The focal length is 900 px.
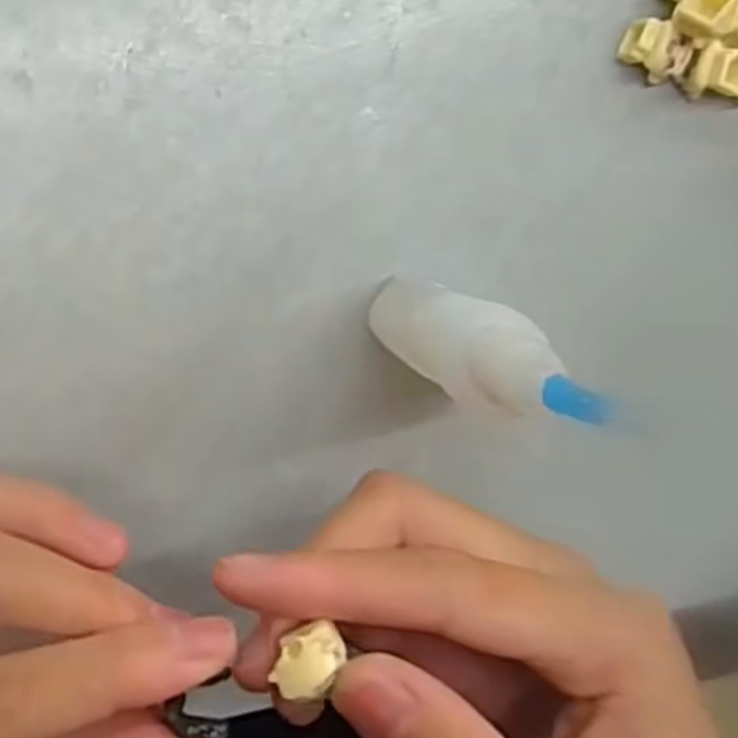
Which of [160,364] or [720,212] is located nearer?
[160,364]

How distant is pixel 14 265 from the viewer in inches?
8.77

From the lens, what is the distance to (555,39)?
0.246m

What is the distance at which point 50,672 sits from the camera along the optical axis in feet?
0.561

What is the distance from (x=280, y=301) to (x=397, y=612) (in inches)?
3.35

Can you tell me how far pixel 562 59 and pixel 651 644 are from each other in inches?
5.61

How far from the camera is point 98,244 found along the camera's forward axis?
0.745 feet

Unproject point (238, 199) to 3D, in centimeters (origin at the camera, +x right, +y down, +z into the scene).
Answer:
(-3.5, -4.5, 23.3)

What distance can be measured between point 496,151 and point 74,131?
11.4 centimetres

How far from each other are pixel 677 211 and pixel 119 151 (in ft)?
0.505

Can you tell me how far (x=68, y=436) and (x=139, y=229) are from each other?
0.191 ft

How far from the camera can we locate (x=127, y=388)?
9.32 inches

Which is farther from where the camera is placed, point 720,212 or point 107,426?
point 720,212

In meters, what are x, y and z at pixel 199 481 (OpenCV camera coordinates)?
(-0.047, 0.029, 0.247)

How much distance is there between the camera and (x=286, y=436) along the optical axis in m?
0.250

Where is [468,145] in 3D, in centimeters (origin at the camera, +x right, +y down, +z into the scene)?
(2.6, -6.1, 24.7)

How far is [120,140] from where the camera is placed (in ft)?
0.730

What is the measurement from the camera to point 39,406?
0.761 feet

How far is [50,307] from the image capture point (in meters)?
0.227

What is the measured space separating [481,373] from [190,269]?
82mm
